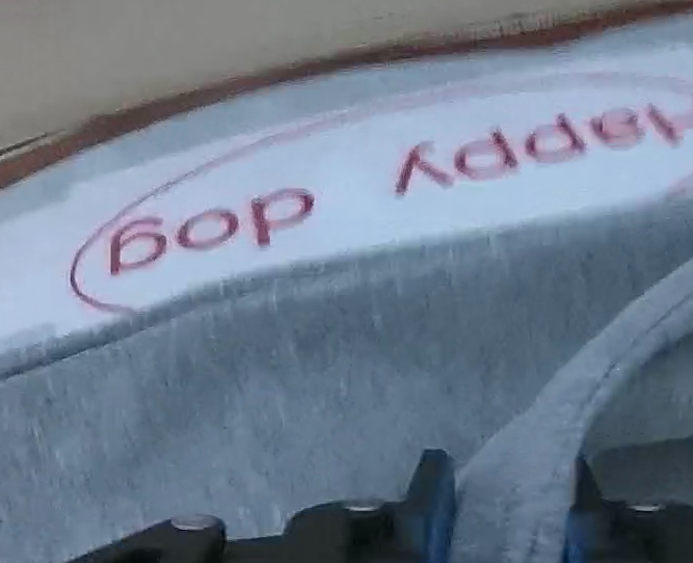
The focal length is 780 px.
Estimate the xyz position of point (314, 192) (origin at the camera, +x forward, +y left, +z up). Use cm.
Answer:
(32.6, 1.4, 3.7)

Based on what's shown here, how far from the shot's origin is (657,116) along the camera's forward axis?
13.16 inches

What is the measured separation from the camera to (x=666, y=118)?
332mm

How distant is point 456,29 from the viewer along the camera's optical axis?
340 millimetres

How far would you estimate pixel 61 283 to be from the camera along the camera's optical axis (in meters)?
0.314

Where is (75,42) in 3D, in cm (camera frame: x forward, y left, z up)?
(31.4, 12.0, 10.2)

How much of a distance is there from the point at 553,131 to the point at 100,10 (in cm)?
20.4

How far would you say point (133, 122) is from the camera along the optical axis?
0.349 meters

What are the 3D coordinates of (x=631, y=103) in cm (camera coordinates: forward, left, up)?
(34.2, -13.0, 8.5)

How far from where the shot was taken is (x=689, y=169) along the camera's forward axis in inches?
12.13

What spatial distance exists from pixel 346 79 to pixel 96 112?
12.0cm

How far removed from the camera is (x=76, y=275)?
31.5cm

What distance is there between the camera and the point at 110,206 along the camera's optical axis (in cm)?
34.0

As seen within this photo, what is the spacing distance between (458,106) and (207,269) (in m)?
0.137

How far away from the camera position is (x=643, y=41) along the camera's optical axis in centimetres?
37.2

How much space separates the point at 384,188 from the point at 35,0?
0.558 ft
